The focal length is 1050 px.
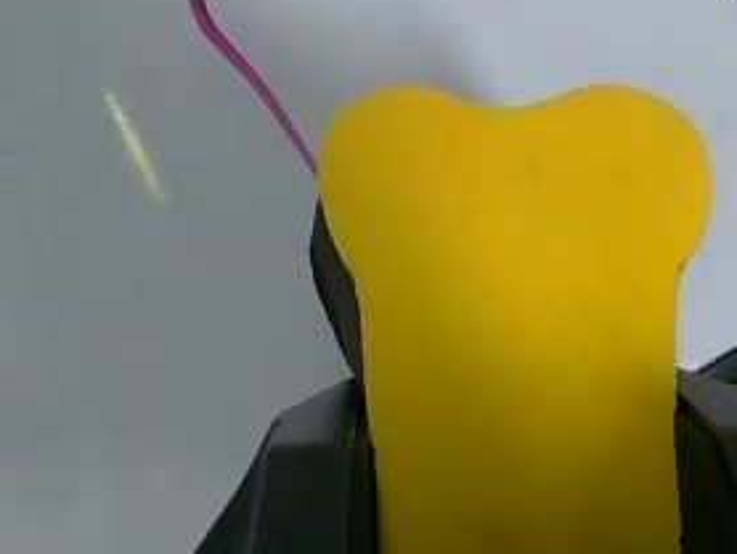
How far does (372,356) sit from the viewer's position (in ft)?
0.26

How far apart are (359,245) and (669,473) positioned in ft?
0.10

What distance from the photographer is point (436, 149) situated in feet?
0.28

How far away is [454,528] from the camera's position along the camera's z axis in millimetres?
77

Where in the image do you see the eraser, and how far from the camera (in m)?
(526, 481), 0.078 m

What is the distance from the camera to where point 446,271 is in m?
0.08

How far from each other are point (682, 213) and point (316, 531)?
0.133 ft

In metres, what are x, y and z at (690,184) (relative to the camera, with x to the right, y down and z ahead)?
(0.027, -0.008, 0.086)

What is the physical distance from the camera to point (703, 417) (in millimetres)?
79

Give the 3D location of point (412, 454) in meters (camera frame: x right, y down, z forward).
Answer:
(0.003, 0.013, 0.078)

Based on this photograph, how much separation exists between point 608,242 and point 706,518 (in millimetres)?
23

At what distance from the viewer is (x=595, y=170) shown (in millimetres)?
85

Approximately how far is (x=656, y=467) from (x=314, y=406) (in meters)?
0.03

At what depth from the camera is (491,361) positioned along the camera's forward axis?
80mm

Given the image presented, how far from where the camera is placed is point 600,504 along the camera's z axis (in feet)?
0.26
